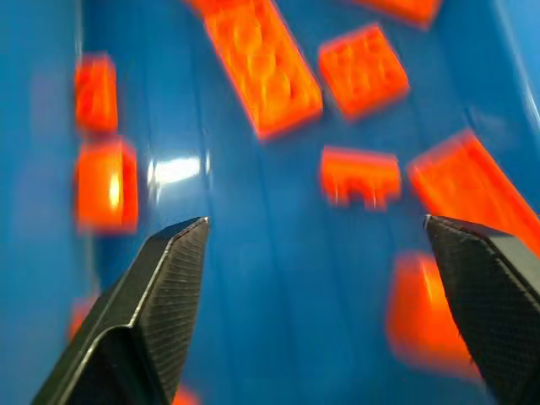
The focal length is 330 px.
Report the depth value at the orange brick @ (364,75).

15.6 centimeters from the camera.

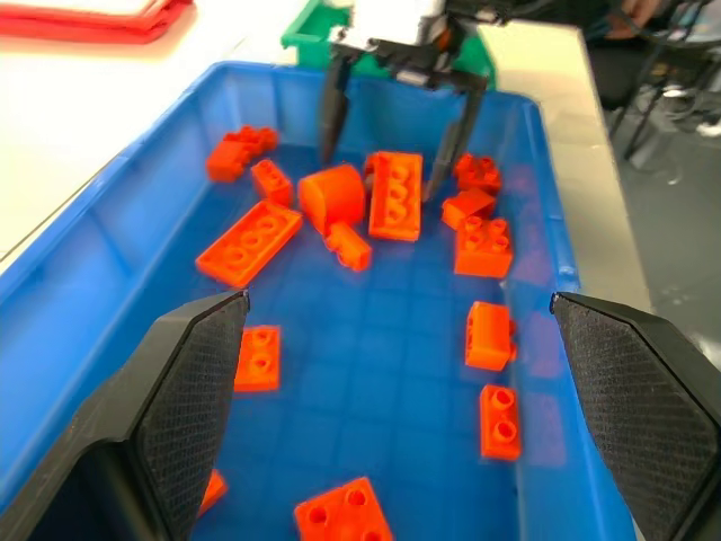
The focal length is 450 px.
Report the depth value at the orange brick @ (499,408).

19.3 centimeters from the camera.

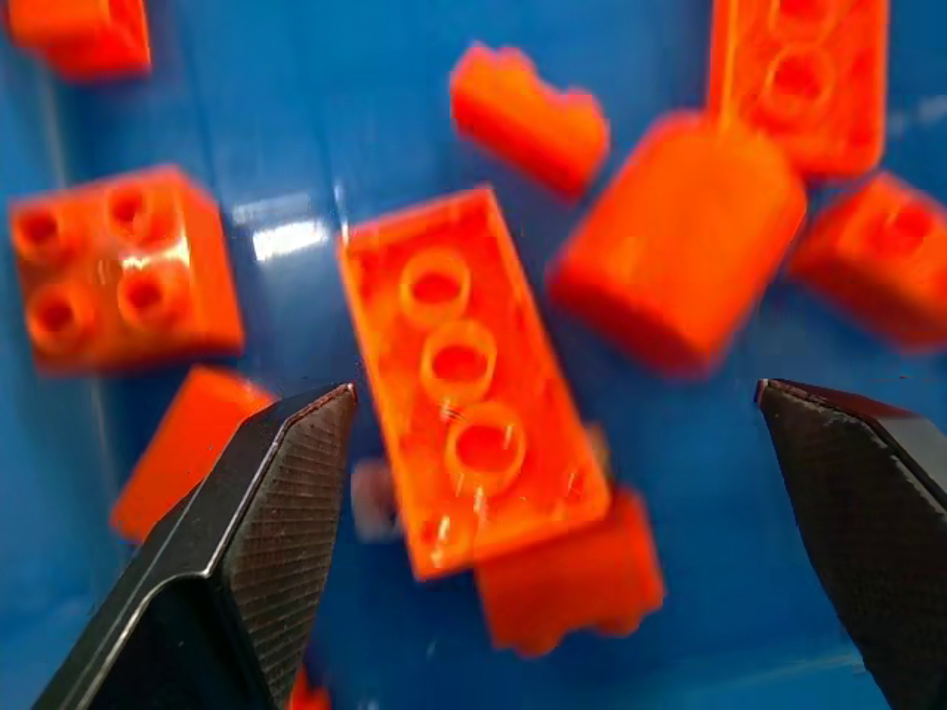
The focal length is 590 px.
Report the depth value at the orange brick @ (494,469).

9.4 centimeters from the camera.

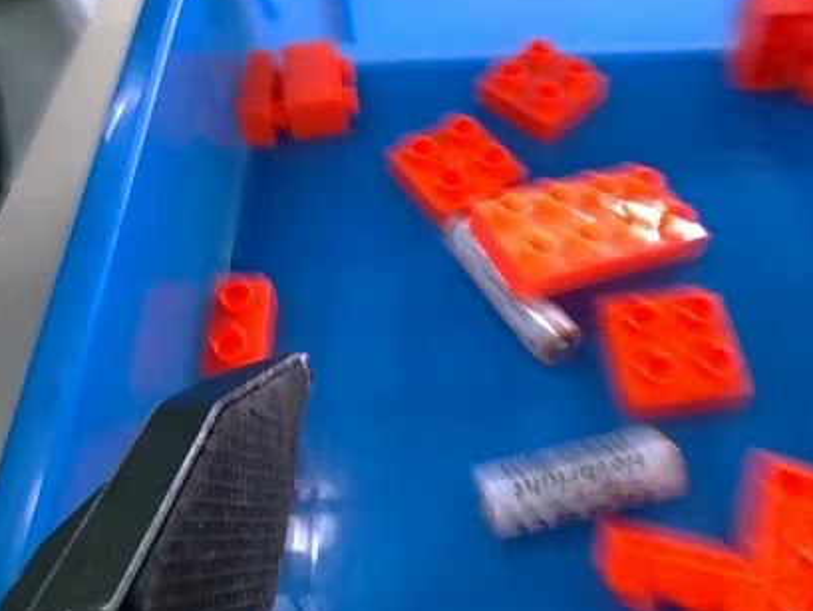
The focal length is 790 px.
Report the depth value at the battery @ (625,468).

18.3 centimeters from the camera.

